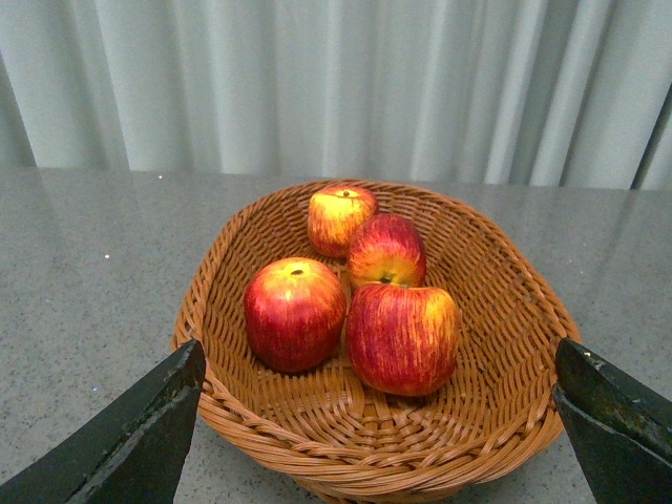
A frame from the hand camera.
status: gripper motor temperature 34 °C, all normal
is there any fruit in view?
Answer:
yes, there is
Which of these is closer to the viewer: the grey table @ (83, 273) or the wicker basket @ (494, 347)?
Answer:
wicker basket
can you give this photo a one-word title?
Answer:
apples
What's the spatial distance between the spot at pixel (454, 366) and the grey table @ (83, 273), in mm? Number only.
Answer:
355
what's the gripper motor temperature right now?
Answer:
the gripper motor is at 34 °c.
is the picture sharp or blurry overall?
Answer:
mostly sharp and clear
